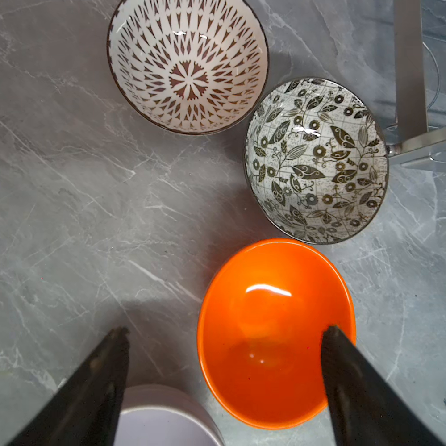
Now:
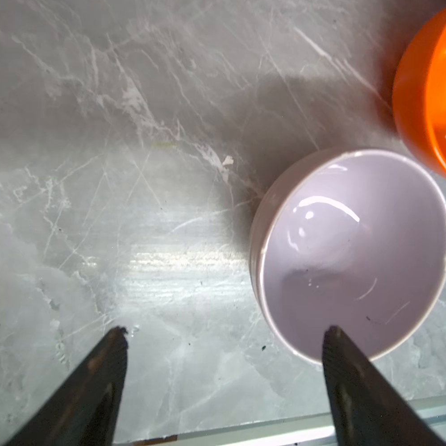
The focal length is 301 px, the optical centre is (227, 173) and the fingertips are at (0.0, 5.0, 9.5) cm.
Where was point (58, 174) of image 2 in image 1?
out of view
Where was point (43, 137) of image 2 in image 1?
out of view
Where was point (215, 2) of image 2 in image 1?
[59, 247]
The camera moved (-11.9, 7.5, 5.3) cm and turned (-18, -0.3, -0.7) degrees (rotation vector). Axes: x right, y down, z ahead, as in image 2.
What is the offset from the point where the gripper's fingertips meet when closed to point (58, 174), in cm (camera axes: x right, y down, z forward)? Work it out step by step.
Match in image 1: out of view, so can't triangulate
Depth by eye ≈ 18.0 cm
Right of the camera = (x − centre x) × depth ÷ focal length = (58 − 227) × 18.0 ÷ 301 = -10.1 cm
Down from the camera = (y − centre y) × depth ÷ focal length = (174 − 173) × 18.0 ÷ 301 = 0.1 cm
Offset = (right, down, depth) − fingertips = (-10.1, 0.1, 18.0) − (0.0, 5.0, 9.5) = (-10.1, -4.9, 8.5) cm
Between the fingers? no
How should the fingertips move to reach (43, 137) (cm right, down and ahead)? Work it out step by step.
Match in image 1: out of view, so can't triangulate
Depth by eye ≈ 17.5 cm
Right of the camera = (x − centre x) × depth ÷ focal length = (43 − 227) × 17.5 ÷ 301 = -10.7 cm
Down from the camera = (y − centre y) × depth ÷ focal length = (137 − 173) × 17.5 ÷ 301 = -2.1 cm
Offset = (right, down, depth) − fingertips = (-10.7, -2.1, 17.5) − (0.0, 5.0, 9.5) = (-10.7, -7.1, 8.0) cm
Between the fingers? no
